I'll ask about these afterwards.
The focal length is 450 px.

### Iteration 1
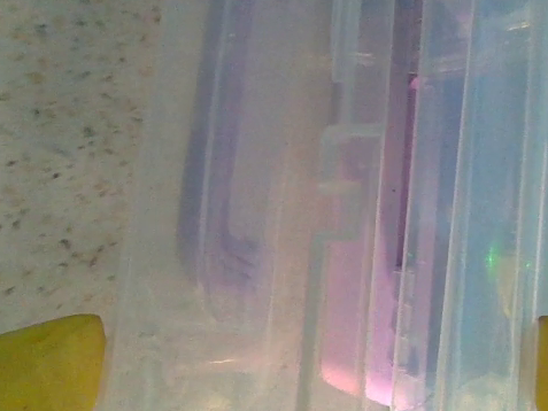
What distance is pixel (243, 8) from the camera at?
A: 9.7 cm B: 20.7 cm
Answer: B
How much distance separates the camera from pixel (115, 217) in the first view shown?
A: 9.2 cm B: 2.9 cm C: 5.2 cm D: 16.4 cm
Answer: D

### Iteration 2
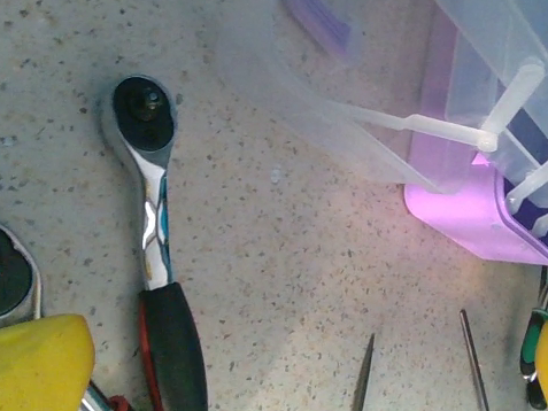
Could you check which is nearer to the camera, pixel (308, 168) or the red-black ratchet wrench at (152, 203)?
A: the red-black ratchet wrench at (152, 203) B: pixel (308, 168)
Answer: A

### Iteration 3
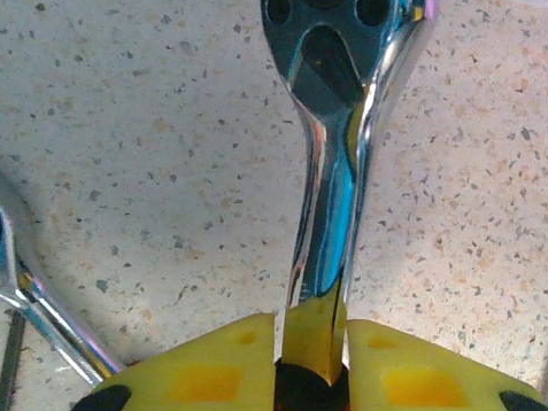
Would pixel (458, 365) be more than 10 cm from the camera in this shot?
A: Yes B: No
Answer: B
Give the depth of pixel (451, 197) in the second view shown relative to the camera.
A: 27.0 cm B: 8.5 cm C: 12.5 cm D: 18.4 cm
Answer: A

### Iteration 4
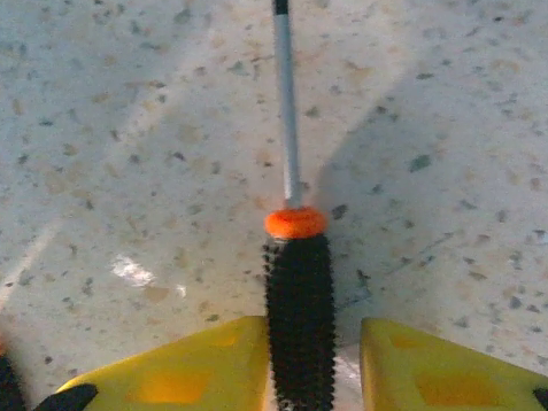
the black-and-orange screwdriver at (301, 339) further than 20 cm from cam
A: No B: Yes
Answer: A
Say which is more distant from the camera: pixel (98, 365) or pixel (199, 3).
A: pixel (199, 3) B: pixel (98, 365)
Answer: B
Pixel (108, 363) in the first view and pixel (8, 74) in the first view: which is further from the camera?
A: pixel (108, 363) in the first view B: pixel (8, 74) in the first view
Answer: A
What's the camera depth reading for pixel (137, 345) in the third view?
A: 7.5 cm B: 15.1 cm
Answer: B

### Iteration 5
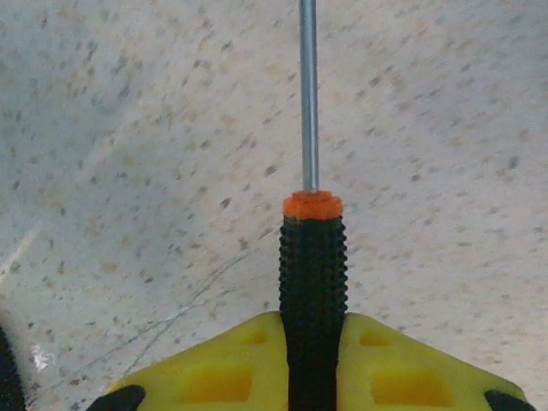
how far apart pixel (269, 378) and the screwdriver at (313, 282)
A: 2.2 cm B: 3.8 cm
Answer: A
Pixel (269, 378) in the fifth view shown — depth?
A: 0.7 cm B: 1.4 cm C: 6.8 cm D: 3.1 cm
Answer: C
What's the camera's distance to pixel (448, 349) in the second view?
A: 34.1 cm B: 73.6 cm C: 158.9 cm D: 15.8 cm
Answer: A
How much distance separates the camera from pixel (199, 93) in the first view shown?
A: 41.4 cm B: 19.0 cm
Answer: B
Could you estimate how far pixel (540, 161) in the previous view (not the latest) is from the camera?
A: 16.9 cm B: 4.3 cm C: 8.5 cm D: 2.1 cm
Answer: C
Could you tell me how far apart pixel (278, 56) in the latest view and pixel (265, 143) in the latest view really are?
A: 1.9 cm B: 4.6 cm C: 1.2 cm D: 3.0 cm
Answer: D
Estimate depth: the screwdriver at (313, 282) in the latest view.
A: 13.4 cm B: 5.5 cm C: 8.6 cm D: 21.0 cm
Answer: C
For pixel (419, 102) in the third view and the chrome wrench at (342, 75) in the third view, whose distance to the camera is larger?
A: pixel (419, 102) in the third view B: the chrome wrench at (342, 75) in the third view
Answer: A
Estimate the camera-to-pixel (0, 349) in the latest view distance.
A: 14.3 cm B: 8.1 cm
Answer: A
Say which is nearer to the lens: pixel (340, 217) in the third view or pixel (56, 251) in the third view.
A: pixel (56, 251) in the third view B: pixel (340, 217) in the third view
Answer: B
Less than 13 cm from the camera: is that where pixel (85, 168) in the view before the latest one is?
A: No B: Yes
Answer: B
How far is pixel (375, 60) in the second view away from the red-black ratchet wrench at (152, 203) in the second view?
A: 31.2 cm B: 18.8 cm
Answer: B
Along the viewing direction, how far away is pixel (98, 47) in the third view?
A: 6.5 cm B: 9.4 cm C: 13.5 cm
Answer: C
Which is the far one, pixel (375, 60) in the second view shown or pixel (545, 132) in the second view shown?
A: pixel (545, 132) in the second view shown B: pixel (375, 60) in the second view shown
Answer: B
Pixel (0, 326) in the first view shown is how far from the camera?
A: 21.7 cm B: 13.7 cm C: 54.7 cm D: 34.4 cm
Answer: B
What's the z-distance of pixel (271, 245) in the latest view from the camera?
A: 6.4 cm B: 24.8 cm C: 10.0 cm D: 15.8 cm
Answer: D
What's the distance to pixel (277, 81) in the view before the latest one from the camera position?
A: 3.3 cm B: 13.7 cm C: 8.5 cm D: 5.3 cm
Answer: C
